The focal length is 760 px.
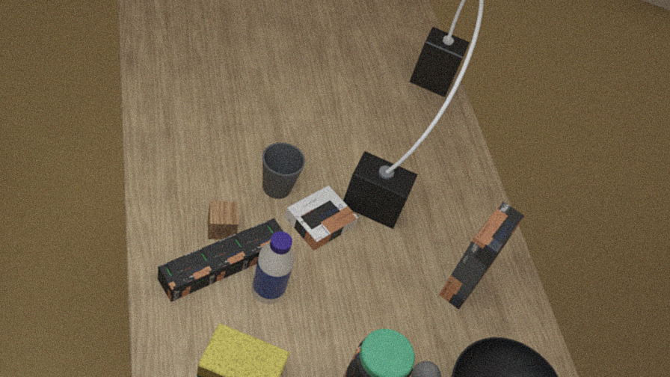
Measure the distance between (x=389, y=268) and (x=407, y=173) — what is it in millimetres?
155

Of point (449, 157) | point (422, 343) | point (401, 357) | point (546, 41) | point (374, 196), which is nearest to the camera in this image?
point (401, 357)

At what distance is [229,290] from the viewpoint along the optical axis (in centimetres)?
114.1

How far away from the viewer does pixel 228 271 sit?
3.746 feet

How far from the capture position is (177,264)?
1107mm

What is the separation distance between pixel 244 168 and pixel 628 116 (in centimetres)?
182.9

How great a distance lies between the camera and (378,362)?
0.964 meters

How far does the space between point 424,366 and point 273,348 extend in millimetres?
216

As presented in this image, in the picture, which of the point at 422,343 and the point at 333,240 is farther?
the point at 333,240

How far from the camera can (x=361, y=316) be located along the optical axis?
1.160 m

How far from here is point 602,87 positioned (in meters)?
2.741

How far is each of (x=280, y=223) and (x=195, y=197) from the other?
0.466 feet

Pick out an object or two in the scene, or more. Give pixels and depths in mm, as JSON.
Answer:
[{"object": "sponge", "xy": [240, 356], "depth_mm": 1040}, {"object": "block", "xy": [222, 219], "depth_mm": 1164}, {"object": "cup", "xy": [283, 164], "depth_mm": 1270}, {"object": "box", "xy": [214, 261], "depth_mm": 1123}]

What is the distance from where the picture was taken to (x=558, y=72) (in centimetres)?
273.8

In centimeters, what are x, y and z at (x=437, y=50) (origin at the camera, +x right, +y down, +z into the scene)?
(19.1, -25.8, 142.8)

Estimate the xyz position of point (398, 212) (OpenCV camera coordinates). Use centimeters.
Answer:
(10.2, 3.8, 123.8)

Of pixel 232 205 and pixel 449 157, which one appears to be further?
pixel 449 157

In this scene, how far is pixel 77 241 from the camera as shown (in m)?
1.919
